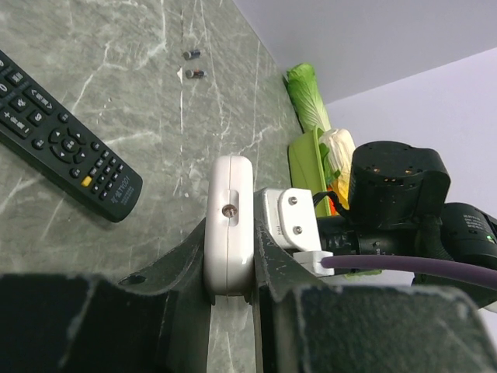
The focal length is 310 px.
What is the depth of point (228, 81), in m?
0.521
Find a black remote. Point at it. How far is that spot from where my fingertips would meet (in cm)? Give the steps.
Where the fingertips would meet: at (235, 224), depth ≈ 14.9 cm
Black remote: at (39, 130), depth ≈ 19.8 cm
Ahead = object depth − fingertip depth = 19.8 − 14.9 = 4.9 cm
Right of the fingertips ≈ -13.1 cm
Down from the fingertips ≈ -5.6 cm
Total distance = √(ahead² + right² + down²) = √(4.9² + (-13.1)² + (-5.6)²) = 15.1 cm
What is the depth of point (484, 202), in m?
0.722
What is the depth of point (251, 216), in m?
0.105
